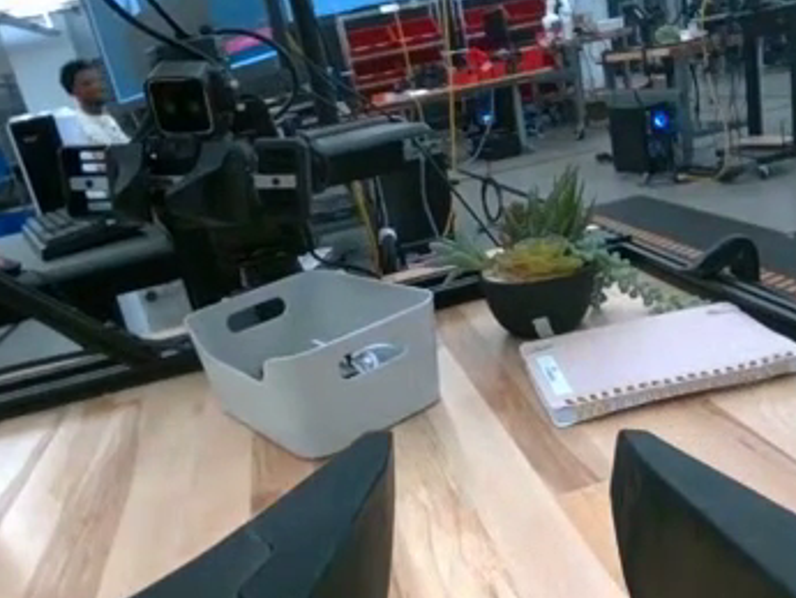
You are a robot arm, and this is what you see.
**Question:** Am I to the right of the white notebook, meaning I should slide left?
**Answer:** No

**Question:** Camera-to-white notebook range? Tell me briefly.
**Answer:** About 21.2 inches from the camera.

